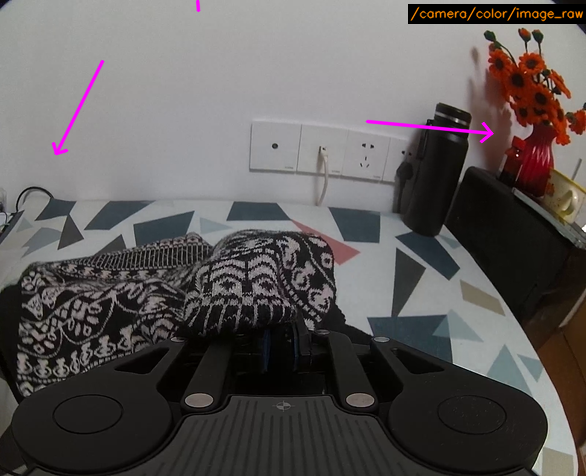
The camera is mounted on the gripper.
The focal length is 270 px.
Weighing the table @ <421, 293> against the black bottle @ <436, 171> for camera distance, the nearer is the table.
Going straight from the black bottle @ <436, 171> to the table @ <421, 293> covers 0.226 meters.
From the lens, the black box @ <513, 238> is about 0.340 meters away.
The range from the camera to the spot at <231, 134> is 0.451 meters.
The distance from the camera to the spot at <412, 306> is 0.321 meters.
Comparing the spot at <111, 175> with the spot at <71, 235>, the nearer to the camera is the spot at <71, 235>.
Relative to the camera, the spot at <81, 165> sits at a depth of 0.449 meters.
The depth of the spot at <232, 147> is 0.465 meters.
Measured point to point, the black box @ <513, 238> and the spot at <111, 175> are 0.768 meters apart.
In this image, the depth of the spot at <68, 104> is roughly 0.367 meters.
